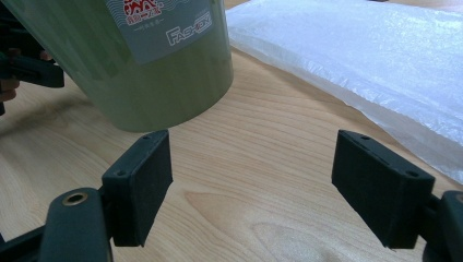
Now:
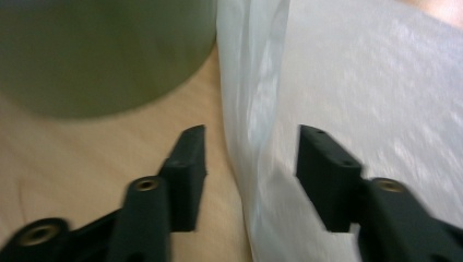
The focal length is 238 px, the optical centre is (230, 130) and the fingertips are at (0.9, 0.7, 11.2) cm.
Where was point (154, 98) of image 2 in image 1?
[201, 111]
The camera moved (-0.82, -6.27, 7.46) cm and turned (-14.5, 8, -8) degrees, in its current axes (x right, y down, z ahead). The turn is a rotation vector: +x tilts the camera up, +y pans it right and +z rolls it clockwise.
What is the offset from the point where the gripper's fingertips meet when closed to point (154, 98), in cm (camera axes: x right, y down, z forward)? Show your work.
Same point in image 1: (201, 111)
Lens distortion: small
Corrected for the turn = (201, 111) rotated by (14.5, -8, 8) degrees = (171, 40)
Shift in y = 40 − 98 = -58 px
Pixels from centre = 40 − 130 = -90 px
Depth = (focal length × move down − pixels from centre × move ahead) ÷ shift = (238 × (-6.27) − (-90) × 7.46) ÷ (-58) = (-1492.26 − (-671.4)) ÷ (-58) = -820.86 ÷ (-58) = 14.2 cm
Right of the camera = (x − centre x) × depth ÷ focal length = (154 − 230) × 14.2 ÷ 238 = -4.5 cm
Down from the camera = (y − centre y) × depth ÷ focal length = (98 − 130) × 14.2 ÷ 238 = -1.9 cm
Offset = (right, down, depth) − fingertips = (-4.5, -1.9, 14.2) − (0.9, 0.7, 11.2) = (-5.4, -2.6, 3.0) cm
Would closing now pinch that exact spot? no
